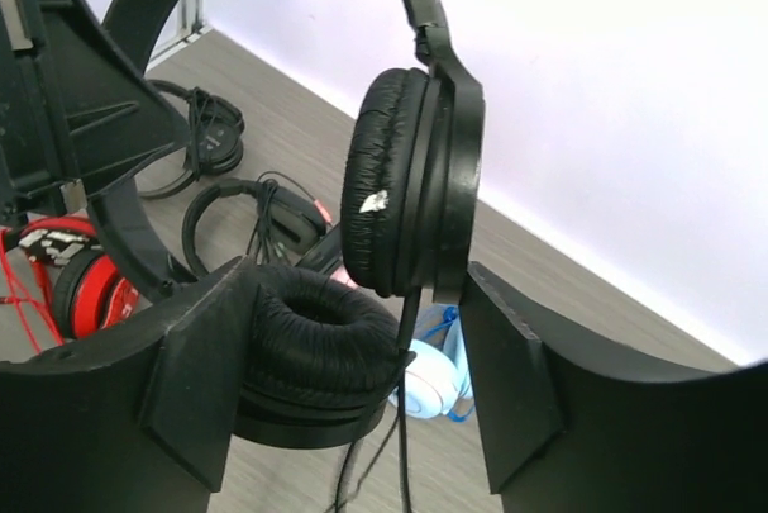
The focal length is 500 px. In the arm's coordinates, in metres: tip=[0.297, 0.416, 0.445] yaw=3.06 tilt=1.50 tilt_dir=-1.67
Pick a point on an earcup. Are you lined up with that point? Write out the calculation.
Earcup: at (381, 148)
Spot straight below the gripper: (355, 268)
Offset right in the image ~ -0.002 m
Offset up in the image ~ 0.019 m
Image right, in the arm's axes = (cos(yaw), sin(yaw)) = (cos(3.06), sin(3.06)) = (-0.997, 0.082)
Image up, in the arm's axes = (-sin(yaw), cos(yaw)) = (-0.082, -0.997)
Move = offset right * image right + offset up * image up = -0.002 * (-0.997, 0.082) + 0.019 * (-0.082, -0.997) = (0.000, -0.019) m
Goal = tip + move = (0.297, 0.416) + (0.000, -0.019) = (0.297, 0.397) m
Distance to move = sqrt(0.000**2 + (-0.019)**2) = 0.019 m
Lined up (within 0.02 m)? 0.019 < 0.02, so yes
